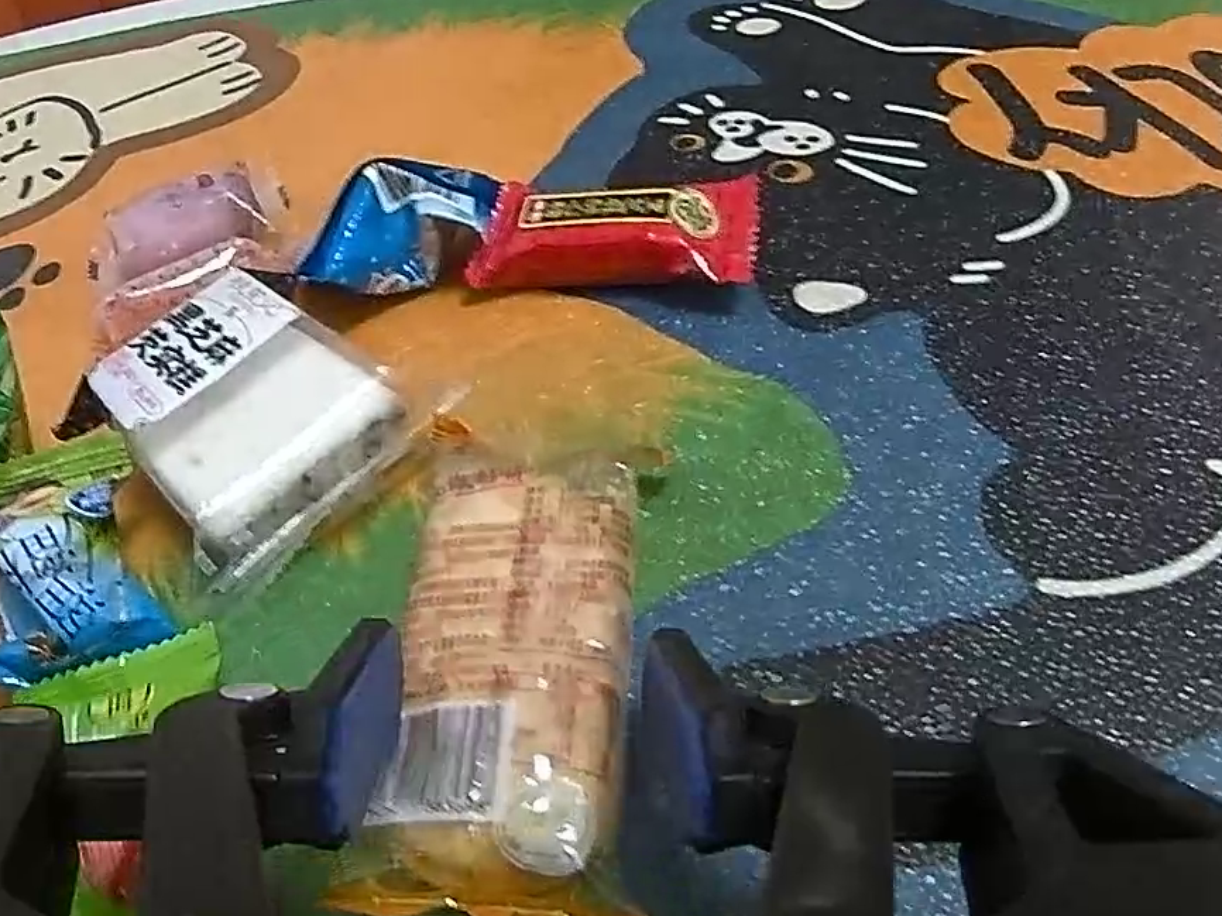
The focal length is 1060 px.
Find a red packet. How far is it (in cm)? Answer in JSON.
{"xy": [670, 230], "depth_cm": 24.9}
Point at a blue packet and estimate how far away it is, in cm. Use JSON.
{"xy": [404, 218], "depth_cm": 26.4}
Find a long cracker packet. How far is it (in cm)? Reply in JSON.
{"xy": [498, 798], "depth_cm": 12.0}
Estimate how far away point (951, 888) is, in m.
0.135
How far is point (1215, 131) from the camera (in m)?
0.272
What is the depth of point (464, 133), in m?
0.340
